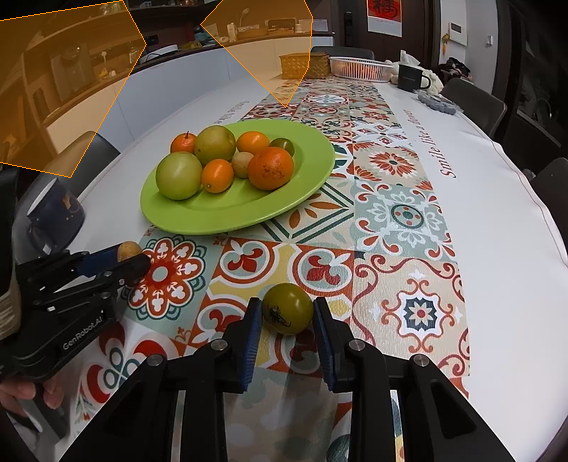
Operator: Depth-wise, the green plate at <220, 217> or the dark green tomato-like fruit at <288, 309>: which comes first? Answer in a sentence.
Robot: Out of the green plate at <220, 217> and the dark green tomato-like fruit at <288, 309>, closest to the camera is the dark green tomato-like fruit.
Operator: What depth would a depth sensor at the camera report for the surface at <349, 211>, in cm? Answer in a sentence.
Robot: From the lens, the surface at <349, 211> is about 18.3cm away.
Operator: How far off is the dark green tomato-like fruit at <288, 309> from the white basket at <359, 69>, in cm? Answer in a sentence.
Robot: A string stretched from the white basket at <359, 69> to the dark green tomato-like fruit at <288, 309> would measure 82.3cm.
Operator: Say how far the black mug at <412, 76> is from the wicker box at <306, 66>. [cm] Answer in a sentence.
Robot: A straight line from the black mug at <412, 76> to the wicker box at <306, 66> would be 36.5cm long.
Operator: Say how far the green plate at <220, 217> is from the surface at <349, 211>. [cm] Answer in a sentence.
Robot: In the real scene, the green plate at <220, 217> and the surface at <349, 211> are separated by 10.9cm, point to point.
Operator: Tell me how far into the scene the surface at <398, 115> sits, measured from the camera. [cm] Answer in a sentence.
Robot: Measured from the camera, the surface at <398, 115> is 34.4cm away.
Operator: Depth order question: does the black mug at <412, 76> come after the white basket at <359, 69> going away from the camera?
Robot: no
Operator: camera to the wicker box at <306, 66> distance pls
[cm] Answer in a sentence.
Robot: From where the picture was taken, the wicker box at <306, 66> is about 56.3cm away.
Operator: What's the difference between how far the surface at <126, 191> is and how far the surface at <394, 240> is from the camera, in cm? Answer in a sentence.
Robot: The surface at <126, 191> is more remote from the camera than the surface at <394, 240> by 9.4cm.
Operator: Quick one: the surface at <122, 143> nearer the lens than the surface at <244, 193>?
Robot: no
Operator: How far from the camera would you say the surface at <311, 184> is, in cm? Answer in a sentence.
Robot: From the lens, the surface at <311, 184> is about 17.8cm away.
